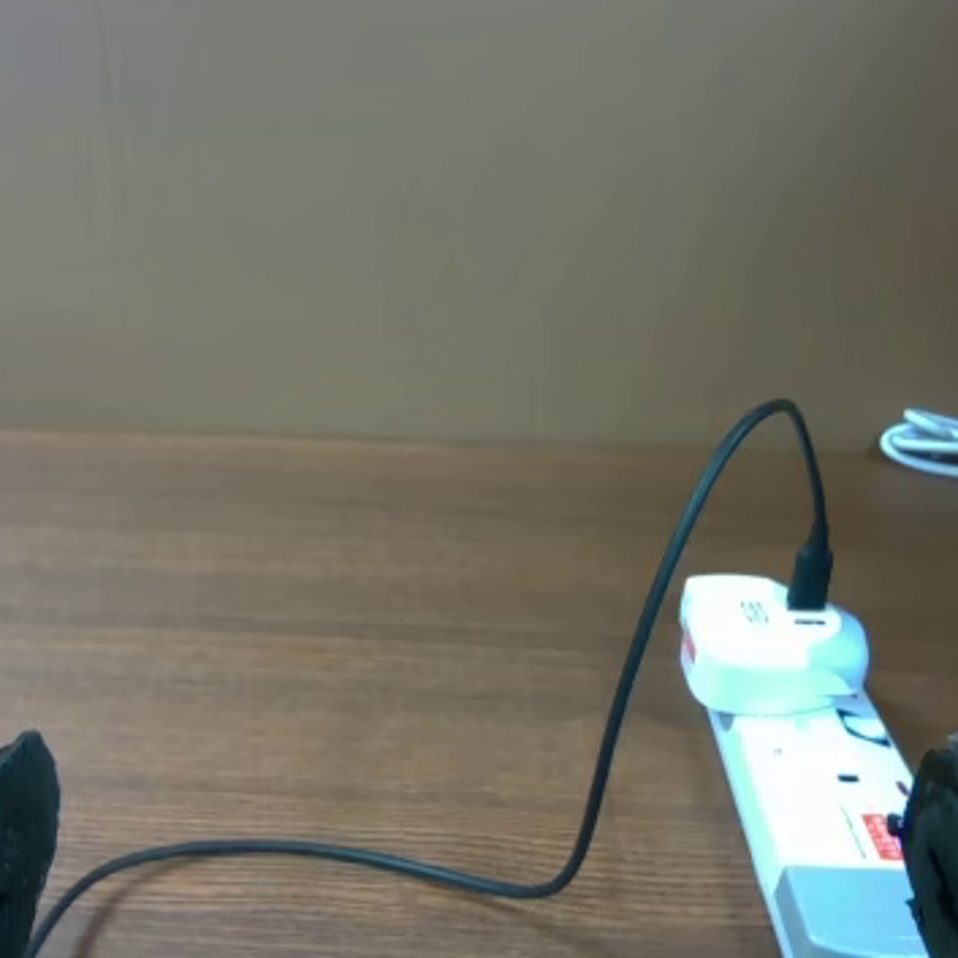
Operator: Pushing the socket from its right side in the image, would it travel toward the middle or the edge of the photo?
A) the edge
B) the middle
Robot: B
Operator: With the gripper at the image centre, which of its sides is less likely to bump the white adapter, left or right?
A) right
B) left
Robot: B
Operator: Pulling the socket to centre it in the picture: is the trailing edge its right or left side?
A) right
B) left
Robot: A
